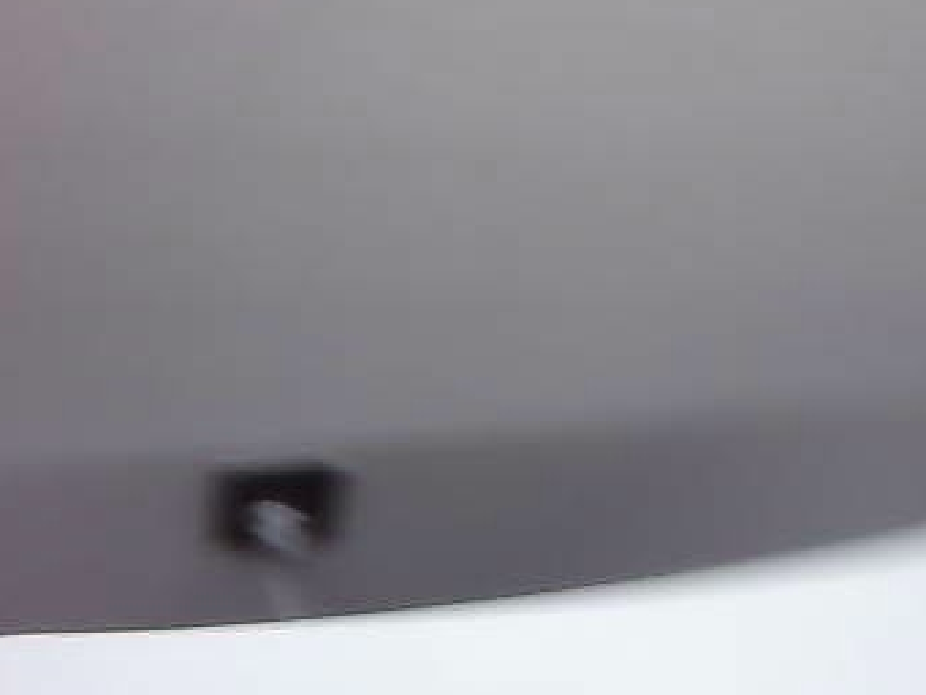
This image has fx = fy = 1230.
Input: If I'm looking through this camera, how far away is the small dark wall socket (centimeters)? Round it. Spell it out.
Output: Ninety-three centimetres
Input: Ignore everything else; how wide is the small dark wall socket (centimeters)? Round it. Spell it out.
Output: Ten centimetres
